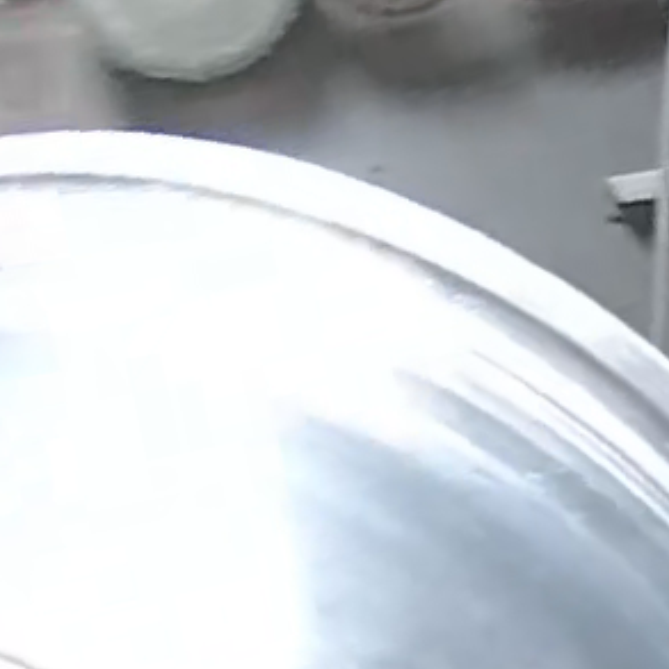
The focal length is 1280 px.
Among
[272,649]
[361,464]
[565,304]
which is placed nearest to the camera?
[272,649]

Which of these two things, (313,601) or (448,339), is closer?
(313,601)

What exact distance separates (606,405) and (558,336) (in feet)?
0.082

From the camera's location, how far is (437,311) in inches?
14.85

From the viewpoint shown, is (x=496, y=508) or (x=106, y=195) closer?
(x=496, y=508)

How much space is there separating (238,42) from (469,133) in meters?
0.190

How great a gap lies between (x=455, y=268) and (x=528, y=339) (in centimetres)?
3.1

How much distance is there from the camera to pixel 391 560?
33.1 centimetres

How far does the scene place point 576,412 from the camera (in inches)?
14.66

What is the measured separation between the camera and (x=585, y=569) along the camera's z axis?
0.350 m

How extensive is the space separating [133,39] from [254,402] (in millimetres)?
395

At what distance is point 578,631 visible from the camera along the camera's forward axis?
1.110ft

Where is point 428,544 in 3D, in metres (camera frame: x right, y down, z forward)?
(0.025, 0.056, 0.338)

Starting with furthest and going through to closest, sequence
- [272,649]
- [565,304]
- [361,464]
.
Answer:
[565,304] → [361,464] → [272,649]

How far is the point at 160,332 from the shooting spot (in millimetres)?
369

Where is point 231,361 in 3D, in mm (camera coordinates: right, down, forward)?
(-29, 8, 364)

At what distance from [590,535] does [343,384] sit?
8.2 cm

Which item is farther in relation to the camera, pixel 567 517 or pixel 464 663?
pixel 567 517

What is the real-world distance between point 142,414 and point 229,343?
0.033 m

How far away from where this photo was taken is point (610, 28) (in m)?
0.811

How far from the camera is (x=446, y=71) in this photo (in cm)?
81.7

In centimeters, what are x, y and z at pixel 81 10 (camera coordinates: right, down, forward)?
(-13.2, -16.9, 69.1)

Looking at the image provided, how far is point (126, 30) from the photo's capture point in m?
0.695
